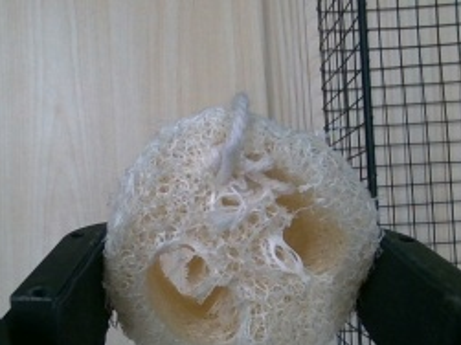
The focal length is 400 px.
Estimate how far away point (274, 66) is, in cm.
26.2
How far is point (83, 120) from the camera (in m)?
0.265
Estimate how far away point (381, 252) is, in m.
0.084
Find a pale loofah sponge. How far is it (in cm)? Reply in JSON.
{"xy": [243, 233], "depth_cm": 7.3}
